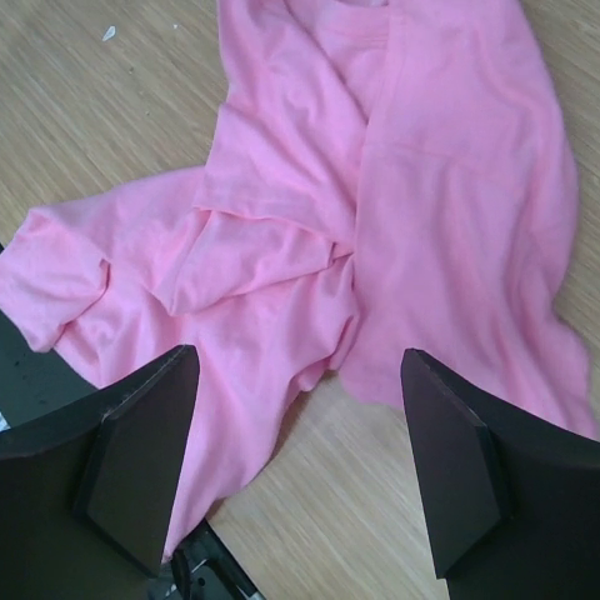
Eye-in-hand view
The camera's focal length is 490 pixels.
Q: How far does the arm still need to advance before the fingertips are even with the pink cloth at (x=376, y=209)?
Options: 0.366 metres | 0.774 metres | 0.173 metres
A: 0.173 metres
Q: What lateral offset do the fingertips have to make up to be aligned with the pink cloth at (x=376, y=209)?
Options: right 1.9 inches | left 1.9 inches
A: right 1.9 inches
